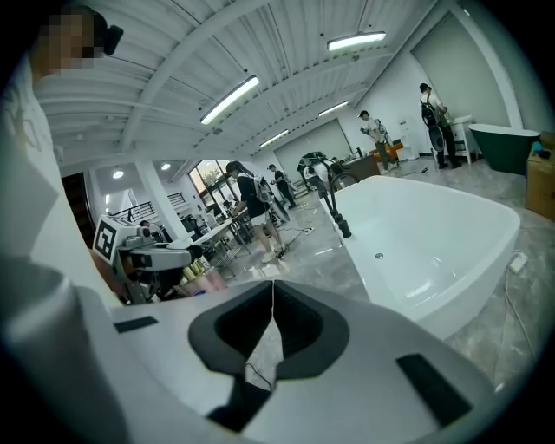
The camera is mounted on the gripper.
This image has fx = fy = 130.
Query: So how far away from us is point (372, 178) in this picture (centimeters)?
Result: The camera sees point (372, 178) at a depth of 129 cm.
Query: What's the z-distance of point (351, 237) from the camera (centimeters)?
Result: The distance between the camera and point (351, 237) comes out to 61 cm.
Query: distance from camera to point (365, 231) (centimeters)?
Result: In this image, the depth of point (365, 231) is roughly 126 cm.
Query: I need to know: is point (257, 99) nearer the camera than point (304, 115) is? Answer yes or no.
Result: yes
Query: Tell me the distance between the camera and point (393, 216). Give it in centimeters.
Result: Point (393, 216) sits 104 cm from the camera.
Query: Judge whether point (235, 106) lies more than 120 cm away from the camera. Answer yes or no.
Result: yes
